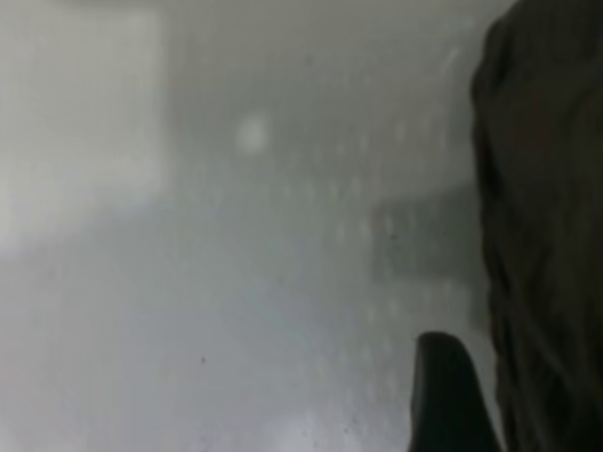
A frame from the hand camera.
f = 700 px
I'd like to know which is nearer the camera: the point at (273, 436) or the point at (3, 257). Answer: the point at (3, 257)
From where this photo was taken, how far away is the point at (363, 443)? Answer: 20.7 cm
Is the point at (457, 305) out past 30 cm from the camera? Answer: no
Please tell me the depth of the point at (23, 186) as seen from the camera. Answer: 17.1 cm
